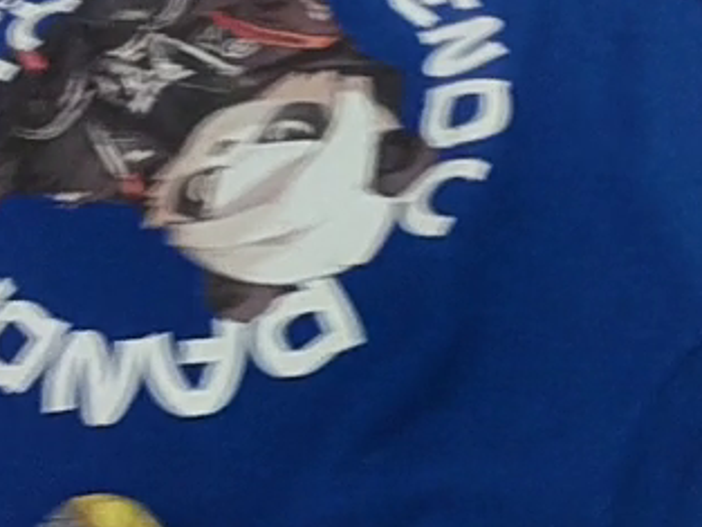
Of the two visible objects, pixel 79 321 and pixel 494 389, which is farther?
pixel 79 321

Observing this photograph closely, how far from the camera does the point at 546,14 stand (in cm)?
25.5

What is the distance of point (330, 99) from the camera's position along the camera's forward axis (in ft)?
0.800

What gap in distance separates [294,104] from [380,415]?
11.0cm

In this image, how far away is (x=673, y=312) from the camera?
189mm

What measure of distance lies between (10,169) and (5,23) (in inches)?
3.36

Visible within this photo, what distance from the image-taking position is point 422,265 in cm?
20.7

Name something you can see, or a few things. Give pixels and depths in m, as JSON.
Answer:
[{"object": "blue shirt", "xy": [678, 191], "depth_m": 0.209}]

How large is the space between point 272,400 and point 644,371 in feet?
0.315

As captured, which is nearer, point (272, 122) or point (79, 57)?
point (272, 122)

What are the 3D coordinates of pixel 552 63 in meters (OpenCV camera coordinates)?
(0.066, -0.068, 0.242)

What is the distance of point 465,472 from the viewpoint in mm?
175

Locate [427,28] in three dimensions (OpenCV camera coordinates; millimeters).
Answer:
(25, -83, 257)

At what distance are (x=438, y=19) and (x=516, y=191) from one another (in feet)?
0.266

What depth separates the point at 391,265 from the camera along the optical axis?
20.9 centimetres

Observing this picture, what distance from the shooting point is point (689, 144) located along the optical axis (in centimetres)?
21.7

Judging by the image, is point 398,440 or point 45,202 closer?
point 398,440

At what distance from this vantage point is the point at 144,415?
19.3 centimetres
